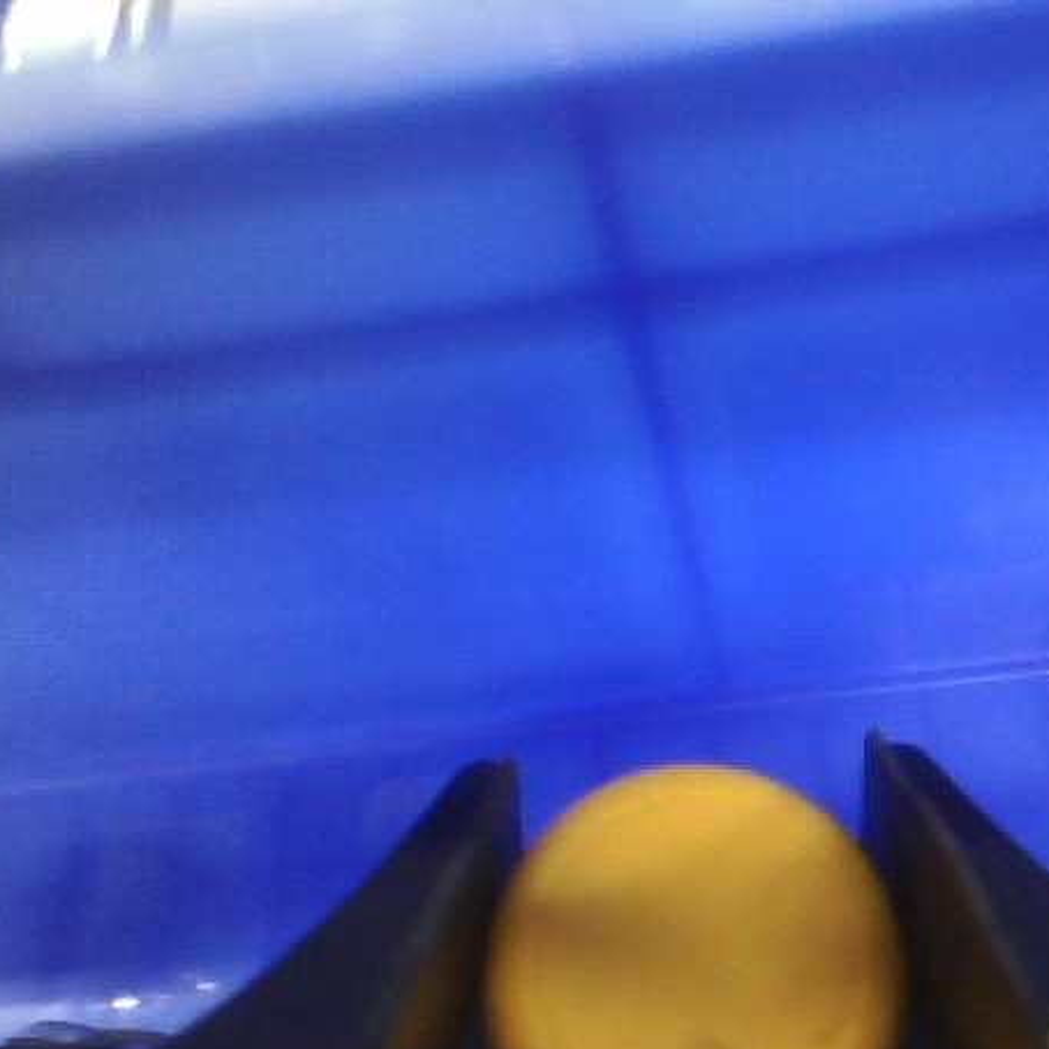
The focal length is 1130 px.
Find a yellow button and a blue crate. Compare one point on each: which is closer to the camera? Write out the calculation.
Yellow button: pixel (694, 936), depth ≈ 9.5 cm
Blue crate: pixel (588, 391), depth ≈ 14.6 cm
Comparison: 9.5 < 14.6
Answer: yellow button
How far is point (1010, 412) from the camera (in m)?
0.158
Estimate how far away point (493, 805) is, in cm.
10.1
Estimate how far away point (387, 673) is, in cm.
21.3
